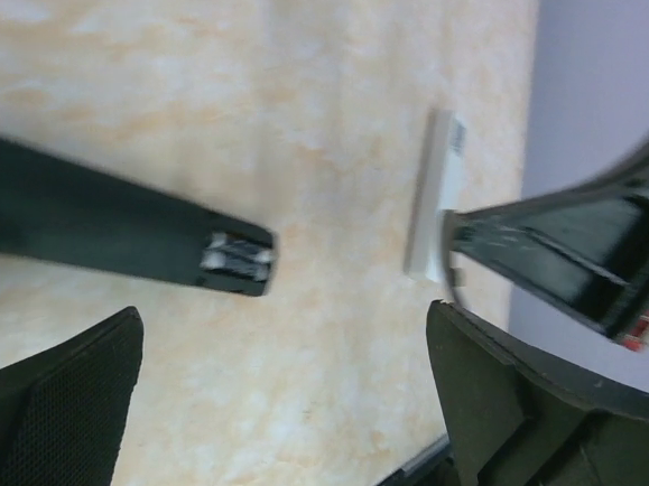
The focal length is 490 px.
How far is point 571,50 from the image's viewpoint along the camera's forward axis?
0.737 metres

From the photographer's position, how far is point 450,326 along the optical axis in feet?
0.446

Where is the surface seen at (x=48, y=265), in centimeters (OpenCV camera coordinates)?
(-10.3, 0.9, 17.3)

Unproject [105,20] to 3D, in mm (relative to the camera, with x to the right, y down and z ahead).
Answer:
(-86, -87, 184)

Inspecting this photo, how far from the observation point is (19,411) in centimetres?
7.3

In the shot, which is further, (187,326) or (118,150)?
(187,326)

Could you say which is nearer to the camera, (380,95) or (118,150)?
(118,150)

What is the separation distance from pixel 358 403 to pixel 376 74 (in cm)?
24.7

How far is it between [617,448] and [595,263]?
0.178m

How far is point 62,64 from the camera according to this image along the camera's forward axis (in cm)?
17.1

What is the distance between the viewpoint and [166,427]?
223mm

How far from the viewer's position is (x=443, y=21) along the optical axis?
0.443 meters

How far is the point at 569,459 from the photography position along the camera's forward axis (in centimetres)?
8.0

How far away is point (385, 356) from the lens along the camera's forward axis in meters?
0.403

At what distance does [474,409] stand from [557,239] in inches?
5.49

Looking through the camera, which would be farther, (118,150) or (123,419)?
(118,150)

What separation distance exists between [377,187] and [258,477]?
0.710 ft

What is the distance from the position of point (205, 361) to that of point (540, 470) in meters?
0.183

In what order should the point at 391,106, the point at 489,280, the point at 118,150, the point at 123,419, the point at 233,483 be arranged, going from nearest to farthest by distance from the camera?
the point at 123,419, the point at 118,150, the point at 233,483, the point at 391,106, the point at 489,280

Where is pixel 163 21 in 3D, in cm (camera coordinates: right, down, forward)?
(-7.0, -9.5, 20.5)

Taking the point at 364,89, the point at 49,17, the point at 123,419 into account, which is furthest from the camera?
the point at 364,89

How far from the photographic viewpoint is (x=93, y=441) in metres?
0.103

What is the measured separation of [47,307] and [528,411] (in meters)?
0.163
